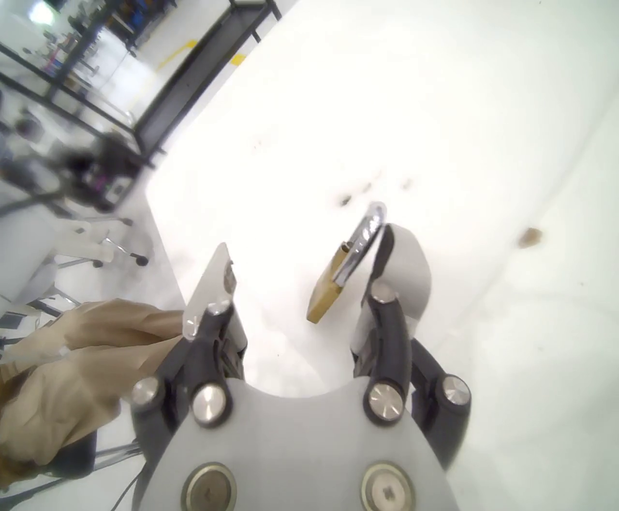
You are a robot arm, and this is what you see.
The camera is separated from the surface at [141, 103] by 232.1 cm.
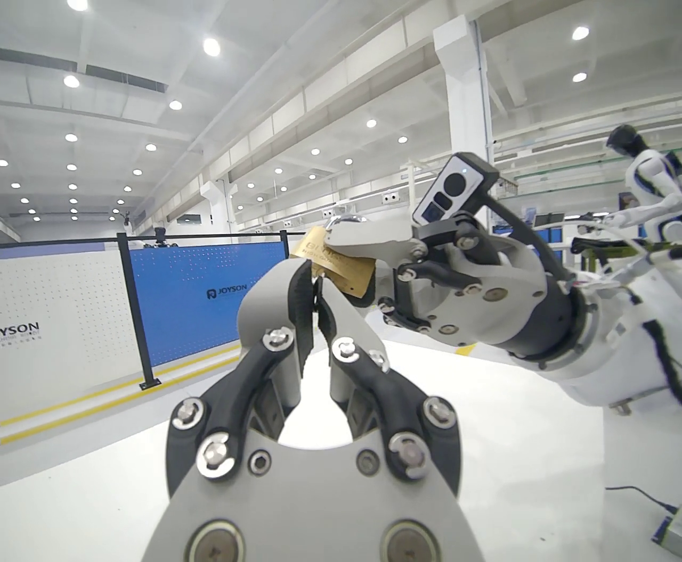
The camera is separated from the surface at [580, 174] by 427.5 cm.
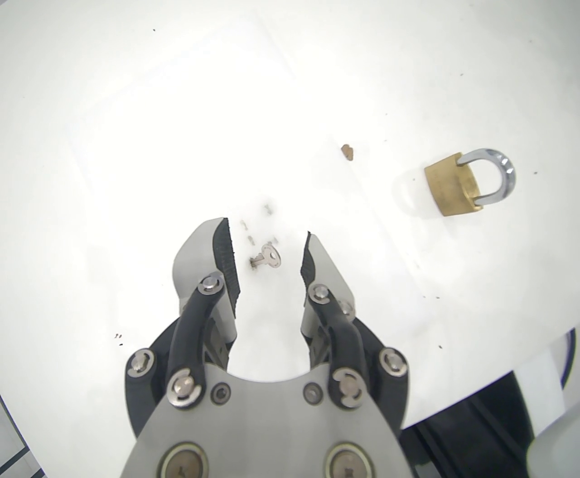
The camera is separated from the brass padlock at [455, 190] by 15.6 cm.
